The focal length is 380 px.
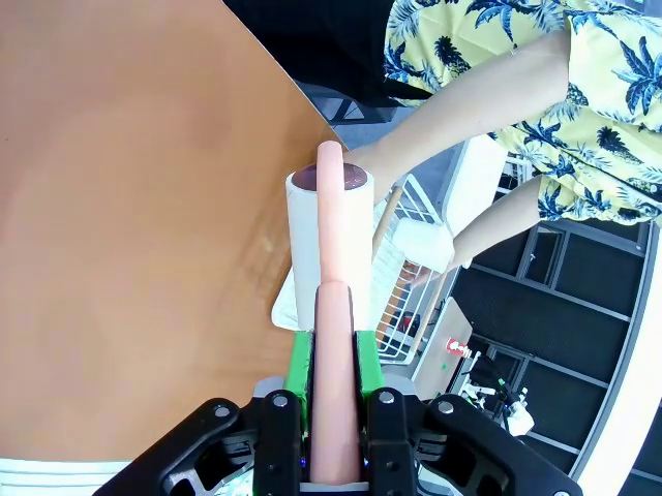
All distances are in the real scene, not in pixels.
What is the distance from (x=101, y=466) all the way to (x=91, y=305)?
9.79 inches

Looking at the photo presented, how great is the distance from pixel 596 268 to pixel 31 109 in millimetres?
5369

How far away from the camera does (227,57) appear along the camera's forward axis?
39.2 cm

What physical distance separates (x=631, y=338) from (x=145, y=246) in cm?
518.8

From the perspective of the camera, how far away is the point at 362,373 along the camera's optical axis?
12.9 cm

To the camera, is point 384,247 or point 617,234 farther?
point 617,234

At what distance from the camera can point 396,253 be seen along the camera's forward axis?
37.03 inches

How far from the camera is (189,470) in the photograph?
87mm

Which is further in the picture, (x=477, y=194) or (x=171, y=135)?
(x=477, y=194)

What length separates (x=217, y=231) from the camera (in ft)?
1.541

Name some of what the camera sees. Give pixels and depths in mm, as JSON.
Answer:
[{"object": "table", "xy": [125, 207], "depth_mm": 353}, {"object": "lint roller", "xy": [329, 243], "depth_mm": 171}]

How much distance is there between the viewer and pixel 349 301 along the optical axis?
0.167 m

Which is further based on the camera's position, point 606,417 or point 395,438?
point 606,417

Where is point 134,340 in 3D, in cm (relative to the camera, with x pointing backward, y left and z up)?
(-40.5, 23.8, -10.5)

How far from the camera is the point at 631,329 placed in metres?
3.569

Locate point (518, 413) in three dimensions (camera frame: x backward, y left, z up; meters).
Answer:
(-1.675, -0.988, -0.841)

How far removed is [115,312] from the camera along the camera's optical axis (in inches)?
14.71

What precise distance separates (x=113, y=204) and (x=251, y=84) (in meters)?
0.227
